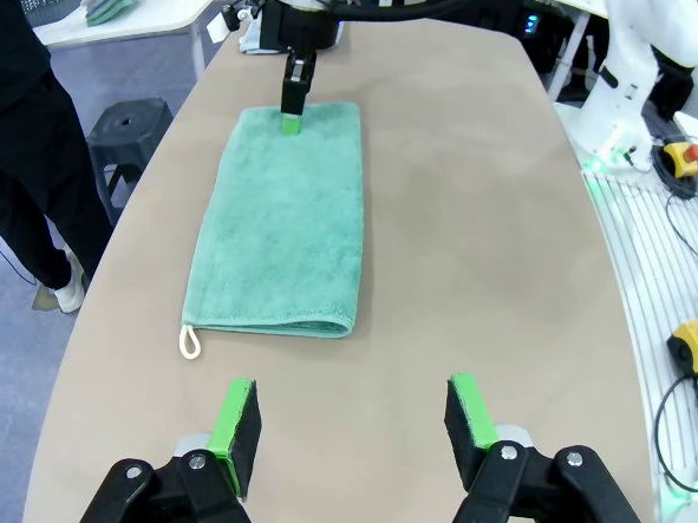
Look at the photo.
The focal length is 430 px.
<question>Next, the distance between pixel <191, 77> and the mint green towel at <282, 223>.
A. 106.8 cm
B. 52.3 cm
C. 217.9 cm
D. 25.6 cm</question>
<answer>C. 217.9 cm</answer>
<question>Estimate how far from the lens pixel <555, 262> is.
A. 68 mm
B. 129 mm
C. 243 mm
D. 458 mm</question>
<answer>D. 458 mm</answer>
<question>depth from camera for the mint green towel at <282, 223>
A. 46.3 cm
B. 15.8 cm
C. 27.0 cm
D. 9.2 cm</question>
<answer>A. 46.3 cm</answer>
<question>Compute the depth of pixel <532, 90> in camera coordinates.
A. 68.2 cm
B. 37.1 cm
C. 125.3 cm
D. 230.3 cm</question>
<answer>A. 68.2 cm</answer>
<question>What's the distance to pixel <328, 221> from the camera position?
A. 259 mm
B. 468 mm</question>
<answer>B. 468 mm</answer>
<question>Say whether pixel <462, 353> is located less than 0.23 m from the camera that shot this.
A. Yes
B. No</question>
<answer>B. No</answer>
